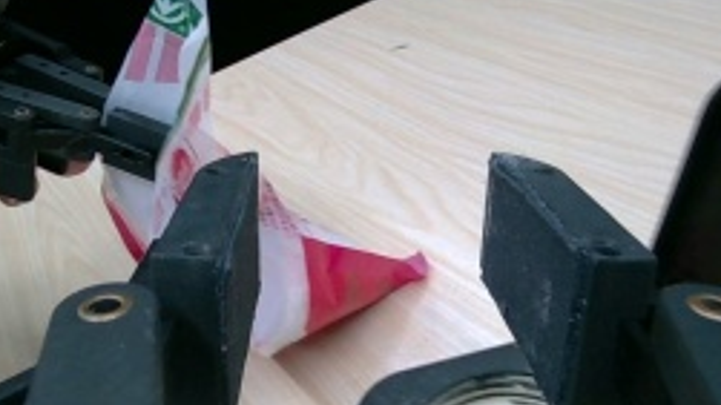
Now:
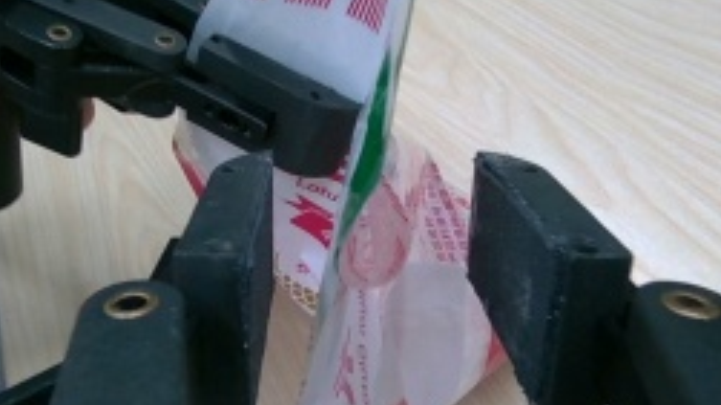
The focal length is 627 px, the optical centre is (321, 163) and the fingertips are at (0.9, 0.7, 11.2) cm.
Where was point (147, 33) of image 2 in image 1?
[75, 109]
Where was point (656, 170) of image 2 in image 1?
[466, 202]
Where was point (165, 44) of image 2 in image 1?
[86, 115]
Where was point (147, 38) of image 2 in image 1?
[75, 112]
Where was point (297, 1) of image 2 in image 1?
[162, 81]
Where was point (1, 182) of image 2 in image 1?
out of view
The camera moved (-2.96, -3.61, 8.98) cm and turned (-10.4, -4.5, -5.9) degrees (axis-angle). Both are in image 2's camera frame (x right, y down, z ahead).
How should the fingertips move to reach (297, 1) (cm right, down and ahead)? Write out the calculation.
Same point in image 1: (162, 81)
Lens distortion: small
With the camera's turn undone = (162, 81) rotated by (10.4, 4.5, 5.9) degrees = (223, -51)
Shift in x = 223 - 297 = -74 px
Pixels from centre = 223 - 321 = -98 px
Depth = (focal length * move right - pixels from centre * move ahead) / shift = (627 * (-2.96) - (-98) * 8.98) / (-74) = (-1855.92 - (-880.04)) / (-74) = -975.88 / (-74) = 13.2 cm
Right of the camera = (x - centre x) * depth / focal length = (297 - 321) * 13.2 / 627 = -0.5 cm
Down from the camera = (y - centre y) * depth / focal length = (1 - 163) * 13.2 / 627 = -3.4 cm
Offset = (right, down, depth) - fingertips = (-0.5, -3.4, 13.2) - (0.9, 0.7, 11.2) = (-1.4, -4.1, 2.0) cm
Would closing now pinch that exact spot? no
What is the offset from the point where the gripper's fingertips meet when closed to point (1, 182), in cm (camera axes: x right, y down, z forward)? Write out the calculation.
Same point in image 1: out of view, so can't triangulate
Depth by eye ≈ 21.0 cm
Right of the camera = (x - centre x) * depth / focal length = (1 - 321) * 21.0 / 627 = -10.7 cm
Down from the camera = (y - centre y) * depth / focal length = (182 - 163) * 21.0 / 627 = 0.6 cm
Offset = (right, down, depth) - fingertips = (-10.7, 0.6, 21.0) - (0.9, 0.7, 11.2) = (-11.6, -0.1, 9.8) cm
Would closing now pinch that exact spot? no
